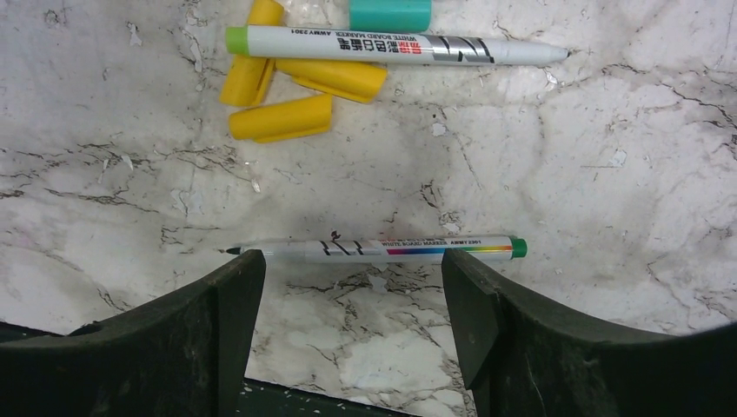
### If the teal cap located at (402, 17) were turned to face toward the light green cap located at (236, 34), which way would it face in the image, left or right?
left

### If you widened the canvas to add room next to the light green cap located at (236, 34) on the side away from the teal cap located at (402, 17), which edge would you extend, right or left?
left

